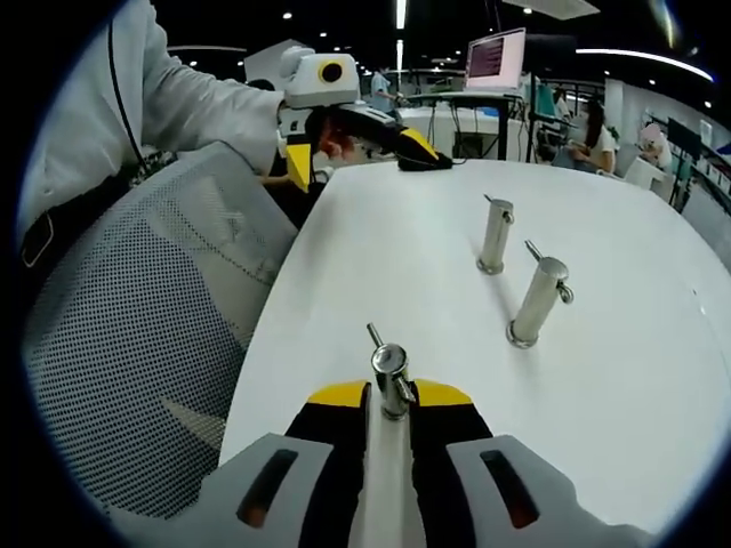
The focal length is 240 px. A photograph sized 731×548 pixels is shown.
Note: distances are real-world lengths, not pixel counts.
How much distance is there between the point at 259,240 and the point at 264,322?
4.71 inches

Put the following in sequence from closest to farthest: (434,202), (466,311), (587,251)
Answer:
(466,311) → (587,251) → (434,202)

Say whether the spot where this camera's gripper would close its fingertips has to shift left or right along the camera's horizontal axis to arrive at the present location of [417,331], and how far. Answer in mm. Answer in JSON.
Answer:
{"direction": "right", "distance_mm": 22}

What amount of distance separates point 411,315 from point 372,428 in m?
0.087

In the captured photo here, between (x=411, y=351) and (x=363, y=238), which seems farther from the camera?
(x=363, y=238)

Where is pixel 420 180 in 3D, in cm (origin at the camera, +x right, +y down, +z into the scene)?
(7.1, -16.5, 38.9)

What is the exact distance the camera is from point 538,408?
0.353 feet

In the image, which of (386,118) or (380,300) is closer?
(380,300)

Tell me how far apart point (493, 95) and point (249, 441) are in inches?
30.10

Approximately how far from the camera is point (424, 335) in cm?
16.3

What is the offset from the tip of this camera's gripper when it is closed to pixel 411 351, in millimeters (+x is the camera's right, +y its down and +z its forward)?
(17, -13, 29)

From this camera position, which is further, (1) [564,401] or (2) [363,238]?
(2) [363,238]

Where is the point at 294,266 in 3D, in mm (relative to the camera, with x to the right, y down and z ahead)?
(-88, -11, 239)

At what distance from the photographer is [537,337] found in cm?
14.1

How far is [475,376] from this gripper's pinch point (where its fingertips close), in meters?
0.056

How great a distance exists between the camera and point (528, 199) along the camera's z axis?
12.46 inches

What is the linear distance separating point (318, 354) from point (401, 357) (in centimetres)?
8.6

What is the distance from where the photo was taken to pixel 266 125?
23.5 cm

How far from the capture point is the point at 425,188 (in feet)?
1.177

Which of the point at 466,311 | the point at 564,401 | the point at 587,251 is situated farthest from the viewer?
the point at 587,251

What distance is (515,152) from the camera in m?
1.566

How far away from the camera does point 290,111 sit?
0.645ft

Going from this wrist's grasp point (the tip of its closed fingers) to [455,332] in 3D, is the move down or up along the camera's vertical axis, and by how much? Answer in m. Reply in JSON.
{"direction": "up", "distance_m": 0.023}

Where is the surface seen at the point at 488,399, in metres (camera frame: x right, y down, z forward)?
(0.065, 0.073, 0.121)

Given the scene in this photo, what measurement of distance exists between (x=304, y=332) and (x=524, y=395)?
0.526 feet

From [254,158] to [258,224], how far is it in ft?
0.297

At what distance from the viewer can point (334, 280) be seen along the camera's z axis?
0.709 feet
